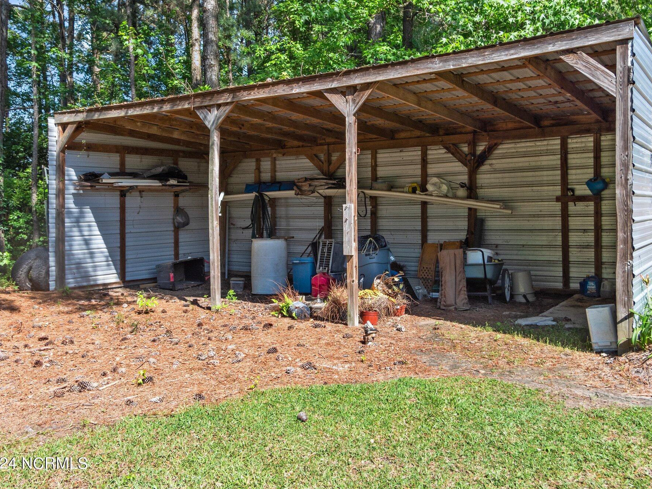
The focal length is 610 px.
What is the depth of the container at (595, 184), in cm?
862.0
